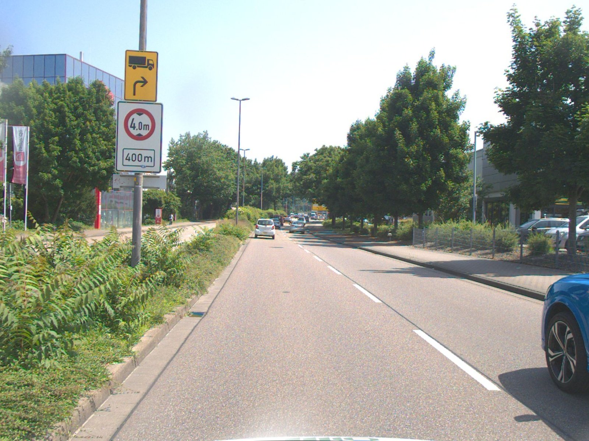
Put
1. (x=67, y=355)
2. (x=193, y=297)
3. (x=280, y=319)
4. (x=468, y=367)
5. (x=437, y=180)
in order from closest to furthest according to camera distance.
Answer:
(x=67, y=355) → (x=468, y=367) → (x=280, y=319) → (x=193, y=297) → (x=437, y=180)

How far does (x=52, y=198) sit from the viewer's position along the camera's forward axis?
52.0m

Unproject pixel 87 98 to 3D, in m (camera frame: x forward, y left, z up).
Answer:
(48.03, 16.68, 9.41)

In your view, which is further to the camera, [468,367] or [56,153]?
[56,153]

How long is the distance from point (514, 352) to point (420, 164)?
30940mm

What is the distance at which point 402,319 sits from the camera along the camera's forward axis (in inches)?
368

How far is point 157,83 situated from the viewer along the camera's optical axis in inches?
436

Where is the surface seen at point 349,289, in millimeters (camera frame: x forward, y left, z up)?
(13352, -1226, -1486)

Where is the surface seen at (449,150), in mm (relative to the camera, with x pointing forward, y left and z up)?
(37863, -9882, 4291)

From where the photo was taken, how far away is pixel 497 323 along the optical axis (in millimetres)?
9169

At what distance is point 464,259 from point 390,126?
56.0 ft

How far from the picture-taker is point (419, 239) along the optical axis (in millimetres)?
34052

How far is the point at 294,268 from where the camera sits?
19003mm

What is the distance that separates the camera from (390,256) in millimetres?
27298

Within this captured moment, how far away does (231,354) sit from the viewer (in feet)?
22.6

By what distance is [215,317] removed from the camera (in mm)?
9330

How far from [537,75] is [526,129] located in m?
1.68

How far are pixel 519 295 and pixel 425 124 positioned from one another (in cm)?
2589

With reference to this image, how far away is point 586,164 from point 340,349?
43.0 feet

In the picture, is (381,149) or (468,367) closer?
(468,367)

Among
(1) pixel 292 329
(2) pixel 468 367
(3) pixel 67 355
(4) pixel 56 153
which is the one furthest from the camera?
(4) pixel 56 153

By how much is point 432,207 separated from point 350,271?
22413 millimetres
